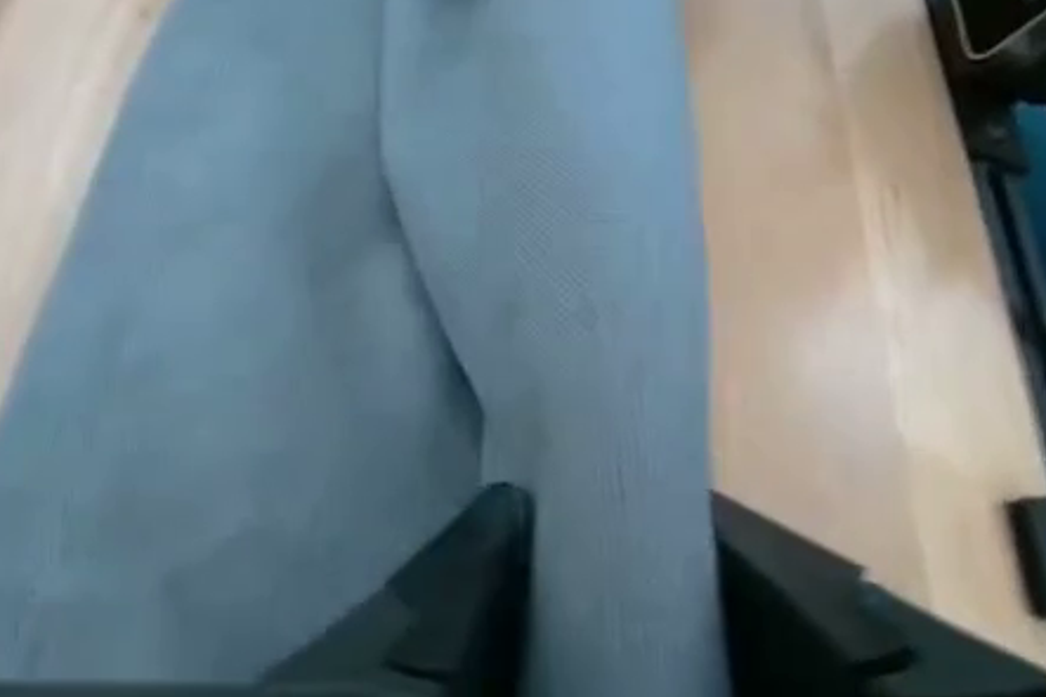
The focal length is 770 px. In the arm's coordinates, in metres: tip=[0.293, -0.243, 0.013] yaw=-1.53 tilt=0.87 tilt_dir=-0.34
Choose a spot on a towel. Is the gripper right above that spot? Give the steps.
Towel: pixel (551, 362)
Where the gripper would land: (591, 526)
Gap right in the image ≈ -0.010 m
Gap up in the image ≈ 0.019 m
Image right, in the arm's axes = (cos(yaw), sin(yaw)) = (cos(-1.53), sin(-1.53)) = (0.041, -0.999)
Image up, in the arm's axes = (-sin(yaw), cos(yaw)) = (0.999, 0.041)
Move = gap right * image right + gap up * image up = -0.010 * (0.041, -0.999) + 0.019 * (0.999, 0.041) = (0.019, 0.011) m
New position = tip + move = (0.293, -0.243) + (0.019, 0.011) = (0.312, -0.232) m
Length of the move = sqrt(0.019^2 + 0.011^2) = 0.022 m
Lined up (within 0.02 m)? 0.022 >= 0.02, so no
